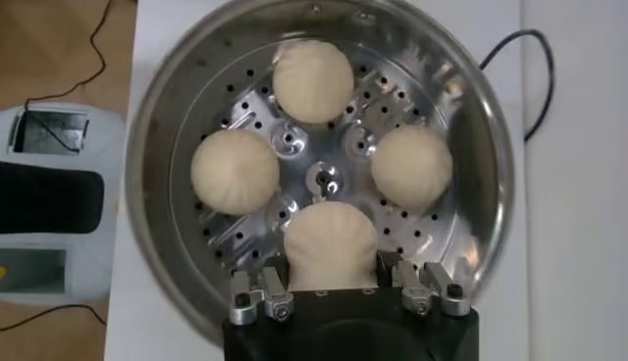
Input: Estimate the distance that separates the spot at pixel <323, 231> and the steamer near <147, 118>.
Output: 15cm.
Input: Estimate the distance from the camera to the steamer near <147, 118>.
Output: 23cm.
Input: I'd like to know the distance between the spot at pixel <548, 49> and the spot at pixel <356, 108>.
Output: 35cm.
